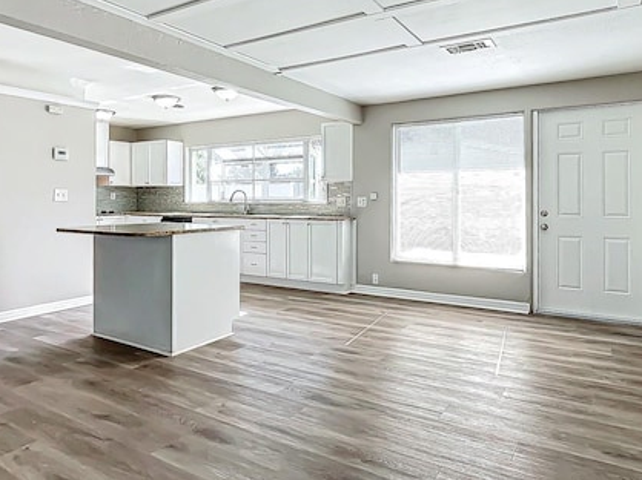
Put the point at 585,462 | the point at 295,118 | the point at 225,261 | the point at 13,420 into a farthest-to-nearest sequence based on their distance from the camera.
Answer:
the point at 295,118 > the point at 225,261 > the point at 13,420 > the point at 585,462

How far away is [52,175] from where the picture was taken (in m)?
5.03

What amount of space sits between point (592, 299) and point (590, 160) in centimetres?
138

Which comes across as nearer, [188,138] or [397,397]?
[397,397]

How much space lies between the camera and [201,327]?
13.0 feet

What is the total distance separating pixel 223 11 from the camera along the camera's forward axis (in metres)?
3.04

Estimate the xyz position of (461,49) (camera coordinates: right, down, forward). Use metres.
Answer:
(1.13, -1.53, 3.74)

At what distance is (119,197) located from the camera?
883 cm

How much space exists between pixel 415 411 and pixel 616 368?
1654 millimetres

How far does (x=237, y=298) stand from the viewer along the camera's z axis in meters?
4.36

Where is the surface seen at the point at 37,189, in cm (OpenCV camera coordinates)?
(-283, -52, 490)

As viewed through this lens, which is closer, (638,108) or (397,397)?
(397,397)

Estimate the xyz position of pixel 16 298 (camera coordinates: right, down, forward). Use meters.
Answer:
(-2.96, 0.56, 4.83)

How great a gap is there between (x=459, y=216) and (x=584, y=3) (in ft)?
9.31

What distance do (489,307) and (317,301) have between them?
1.93 meters

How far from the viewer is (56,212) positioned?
5.10 metres

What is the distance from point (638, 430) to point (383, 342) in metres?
1.92

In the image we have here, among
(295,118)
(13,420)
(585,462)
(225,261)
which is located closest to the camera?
(585,462)

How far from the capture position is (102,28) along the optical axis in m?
2.94

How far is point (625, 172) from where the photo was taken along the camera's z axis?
4.43 meters

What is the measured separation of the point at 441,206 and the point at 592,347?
2261 mm

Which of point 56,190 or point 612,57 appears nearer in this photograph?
point 612,57

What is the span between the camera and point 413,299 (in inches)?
224
